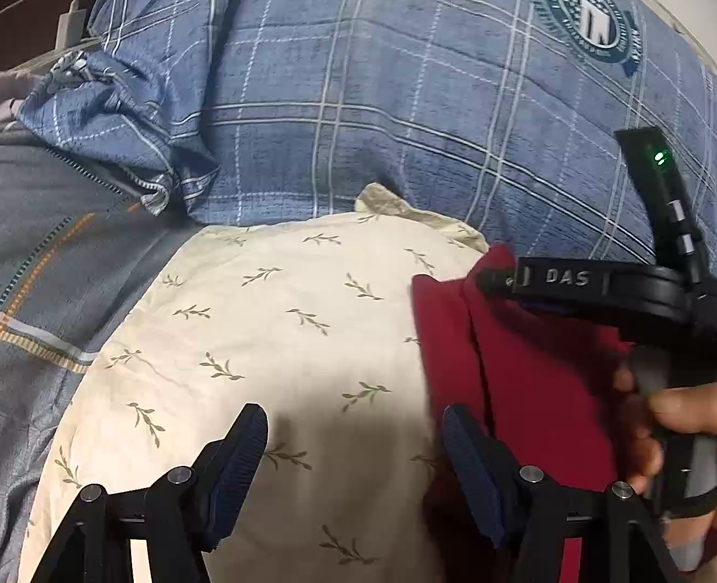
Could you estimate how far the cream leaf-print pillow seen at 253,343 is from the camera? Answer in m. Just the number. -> 0.167
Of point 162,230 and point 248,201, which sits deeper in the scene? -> point 248,201
